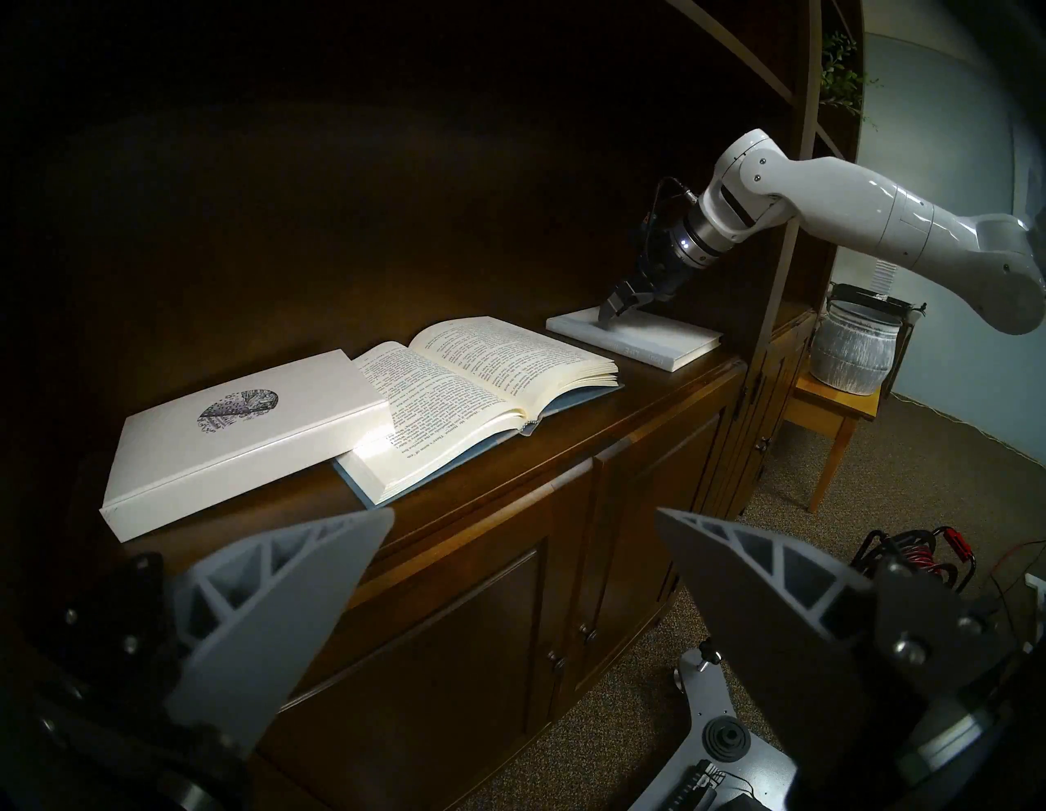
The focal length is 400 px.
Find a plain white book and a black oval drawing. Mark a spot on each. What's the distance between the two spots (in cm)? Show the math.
Plain white book: pixel (208, 446), depth ≈ 28.5 cm
Black oval drawing: pixel (248, 404), depth ≈ 34.2 cm
Gap in the image plane ≈ 3.4 cm
Depth gap = 34.2 − 28.5 = 5.7 cm
Distance = √(gap in the image plane² + depth gap²) = √(3.4² + 5.7²) = 6.6 cm
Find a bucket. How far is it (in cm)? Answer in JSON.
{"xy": [855, 342], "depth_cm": 116.8}
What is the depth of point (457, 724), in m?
0.416
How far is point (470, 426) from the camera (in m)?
0.349
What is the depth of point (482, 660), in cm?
38.8
